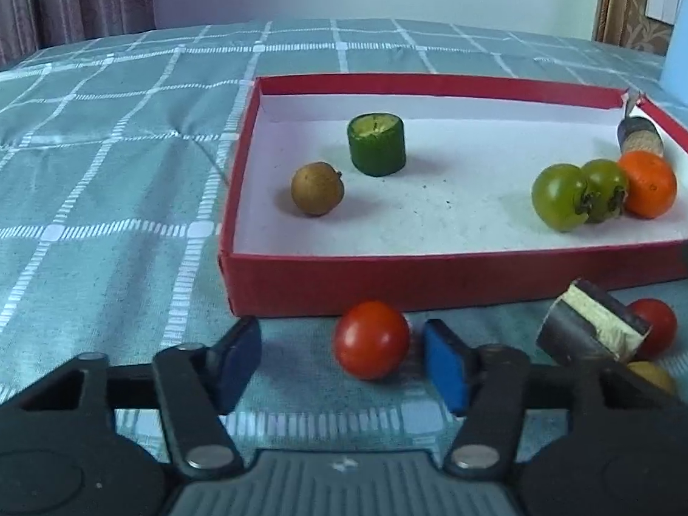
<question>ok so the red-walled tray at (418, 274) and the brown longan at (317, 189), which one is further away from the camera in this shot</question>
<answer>the brown longan</answer>
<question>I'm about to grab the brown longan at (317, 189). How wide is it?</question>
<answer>around 2.6 centimetres</answer>
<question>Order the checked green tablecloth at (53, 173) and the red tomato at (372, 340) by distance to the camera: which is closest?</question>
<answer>the red tomato</answer>
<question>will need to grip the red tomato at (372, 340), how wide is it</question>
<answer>around 2.6 centimetres</answer>
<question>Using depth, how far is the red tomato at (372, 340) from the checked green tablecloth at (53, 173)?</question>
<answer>around 24.6 centimetres</answer>
